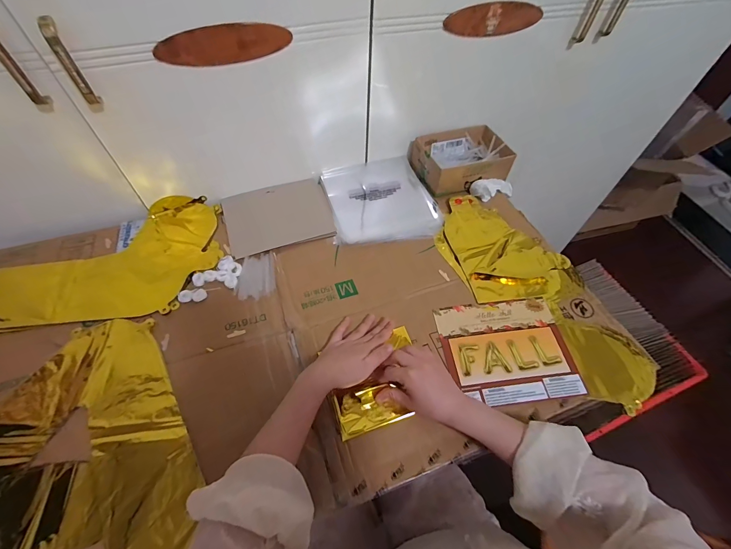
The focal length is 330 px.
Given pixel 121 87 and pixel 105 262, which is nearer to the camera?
pixel 121 87

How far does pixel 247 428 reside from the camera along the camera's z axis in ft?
1.469

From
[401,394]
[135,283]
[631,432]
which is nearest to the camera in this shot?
[401,394]

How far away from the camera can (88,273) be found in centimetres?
57.3

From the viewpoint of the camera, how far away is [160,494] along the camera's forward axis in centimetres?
39.4

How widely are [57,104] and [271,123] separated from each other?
12.88 inches

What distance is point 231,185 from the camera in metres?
0.699

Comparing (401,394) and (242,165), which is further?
(242,165)

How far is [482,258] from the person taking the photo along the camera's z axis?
615 millimetres

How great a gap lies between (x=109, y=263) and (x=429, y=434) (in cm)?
61.1

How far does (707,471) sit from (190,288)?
1820mm

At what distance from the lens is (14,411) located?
1.449 ft

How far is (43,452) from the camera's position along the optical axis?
16.41 inches

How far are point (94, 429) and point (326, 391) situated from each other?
1.008ft

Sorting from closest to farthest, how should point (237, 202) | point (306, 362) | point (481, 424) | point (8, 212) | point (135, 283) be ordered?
point (481, 424)
point (306, 362)
point (135, 283)
point (237, 202)
point (8, 212)

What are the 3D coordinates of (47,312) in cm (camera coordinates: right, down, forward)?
(-51.1, 6.1, 53.1)

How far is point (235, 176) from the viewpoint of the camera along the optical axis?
697mm

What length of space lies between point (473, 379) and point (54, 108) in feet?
2.431

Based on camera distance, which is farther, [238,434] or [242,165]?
[242,165]

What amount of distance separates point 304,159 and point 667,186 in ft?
4.998

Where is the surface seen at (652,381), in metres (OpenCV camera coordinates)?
(0.443, 0.166, 0.511)

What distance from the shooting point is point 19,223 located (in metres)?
0.831

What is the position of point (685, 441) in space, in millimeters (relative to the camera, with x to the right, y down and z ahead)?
(1208, 630, 1248)
